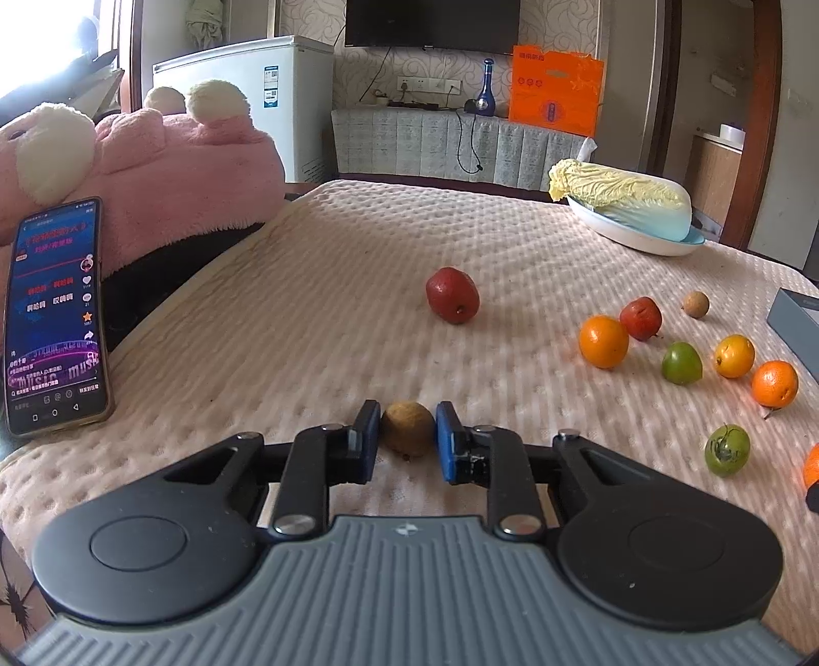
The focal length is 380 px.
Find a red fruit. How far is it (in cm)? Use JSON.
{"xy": [452, 296], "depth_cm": 23.2}
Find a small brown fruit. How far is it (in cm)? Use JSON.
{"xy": [408, 428], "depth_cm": 14.5}
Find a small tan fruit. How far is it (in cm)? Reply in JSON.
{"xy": [694, 304], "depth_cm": 26.4}
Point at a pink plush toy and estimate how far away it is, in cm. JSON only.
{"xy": [169, 173], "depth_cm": 23.4}
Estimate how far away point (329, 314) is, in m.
0.241
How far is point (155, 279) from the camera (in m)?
0.234
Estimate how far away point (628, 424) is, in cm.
17.4
